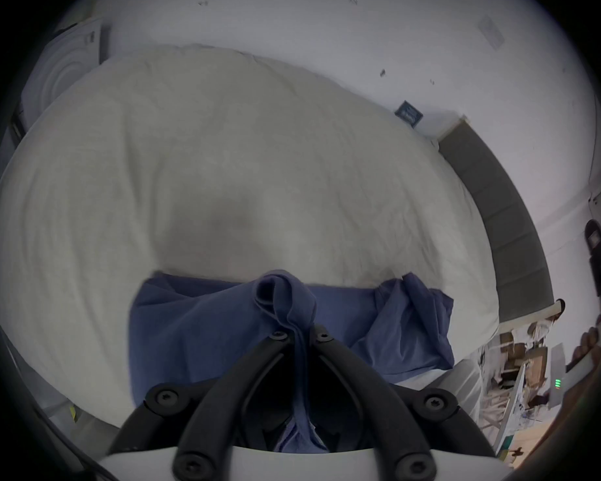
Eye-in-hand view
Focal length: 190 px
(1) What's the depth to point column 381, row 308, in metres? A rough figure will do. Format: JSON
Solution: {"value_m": 0.23}
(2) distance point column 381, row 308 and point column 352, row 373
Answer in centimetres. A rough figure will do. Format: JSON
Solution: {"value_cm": 20}
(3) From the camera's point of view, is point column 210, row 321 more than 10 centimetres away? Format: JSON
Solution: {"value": true}
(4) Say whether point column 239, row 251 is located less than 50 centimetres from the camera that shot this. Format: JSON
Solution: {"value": true}
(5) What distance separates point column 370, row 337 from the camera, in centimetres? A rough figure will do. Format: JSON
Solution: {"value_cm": 19}
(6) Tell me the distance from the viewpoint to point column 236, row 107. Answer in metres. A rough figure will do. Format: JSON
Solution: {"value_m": 0.30}
